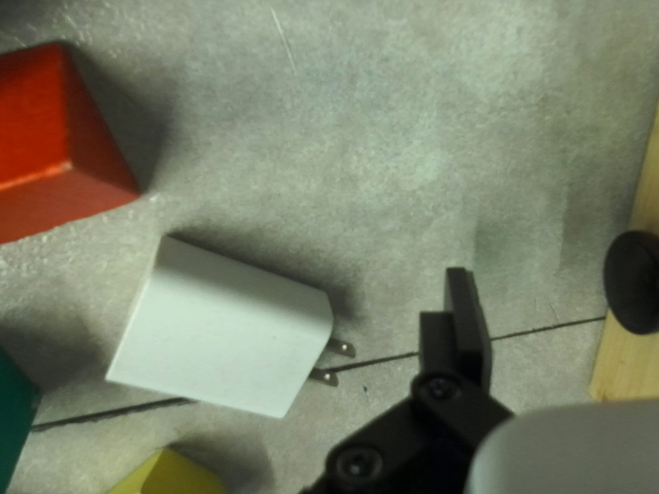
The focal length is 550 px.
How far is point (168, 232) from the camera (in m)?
0.16
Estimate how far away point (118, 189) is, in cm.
13.4
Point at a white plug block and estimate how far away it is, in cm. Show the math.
Position in the image: (225, 328)
Endpoints: (132, 306), (311, 369)
Span in the image = √((311 − 132)² + (369 − 306)²) = 190 px
True span ≈ 5.2 cm
Depth = focal length × true span ÷ span in the image = 550 × 5.2 ÷ 190 = 15.1 cm
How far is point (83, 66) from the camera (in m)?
0.13
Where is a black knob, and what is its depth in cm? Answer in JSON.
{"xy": [640, 281], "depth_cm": 16.5}
